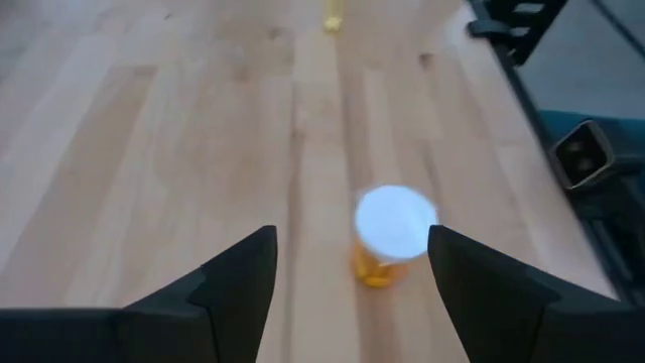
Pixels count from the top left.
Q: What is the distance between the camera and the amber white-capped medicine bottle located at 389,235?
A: 17.1 cm from the camera.
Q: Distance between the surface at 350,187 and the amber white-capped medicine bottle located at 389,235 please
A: About 10.0 cm, straight-line.
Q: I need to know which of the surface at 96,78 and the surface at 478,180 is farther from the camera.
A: I think the surface at 96,78.
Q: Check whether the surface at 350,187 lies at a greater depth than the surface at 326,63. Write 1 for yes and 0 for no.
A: 0
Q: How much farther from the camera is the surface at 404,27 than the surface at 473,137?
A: That's about 9.5 cm.
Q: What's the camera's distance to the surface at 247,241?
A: I'd say 9.3 cm.
